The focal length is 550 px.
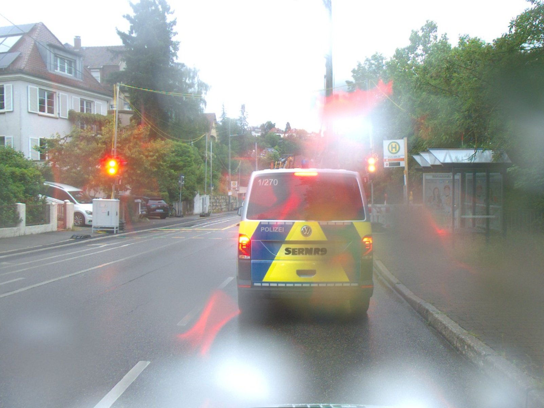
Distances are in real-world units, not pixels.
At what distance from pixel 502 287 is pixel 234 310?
483 cm

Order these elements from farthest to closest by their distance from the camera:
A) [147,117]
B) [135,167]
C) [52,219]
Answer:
1. [147,117]
2. [135,167]
3. [52,219]

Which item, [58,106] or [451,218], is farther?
[58,106]

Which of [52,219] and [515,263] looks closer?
[515,263]

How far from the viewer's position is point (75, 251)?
16.1 metres

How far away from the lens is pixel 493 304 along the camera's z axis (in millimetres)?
7458

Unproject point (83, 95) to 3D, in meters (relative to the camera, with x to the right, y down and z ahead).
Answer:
(-13.31, -7.32, 39.26)

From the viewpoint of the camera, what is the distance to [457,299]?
26.3 feet

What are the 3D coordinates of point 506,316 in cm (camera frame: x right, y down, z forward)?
(288, 131, 664)

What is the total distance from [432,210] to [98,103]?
29.6 metres

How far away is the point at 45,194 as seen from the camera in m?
22.4

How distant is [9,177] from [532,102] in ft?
55.8

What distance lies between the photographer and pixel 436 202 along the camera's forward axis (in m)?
18.9

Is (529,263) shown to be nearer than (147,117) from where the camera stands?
Yes

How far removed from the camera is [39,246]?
17.5 metres

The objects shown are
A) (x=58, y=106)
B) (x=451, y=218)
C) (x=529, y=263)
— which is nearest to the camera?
(x=529, y=263)

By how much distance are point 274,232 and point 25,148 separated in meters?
31.5

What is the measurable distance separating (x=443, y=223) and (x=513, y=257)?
7.11 meters

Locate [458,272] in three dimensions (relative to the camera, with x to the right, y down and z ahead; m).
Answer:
(3.70, 1.30, 10.78)

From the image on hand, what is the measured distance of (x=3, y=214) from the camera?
1896cm

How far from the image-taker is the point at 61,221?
23394 millimetres

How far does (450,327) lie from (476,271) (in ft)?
16.8

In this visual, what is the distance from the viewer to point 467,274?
10.5m
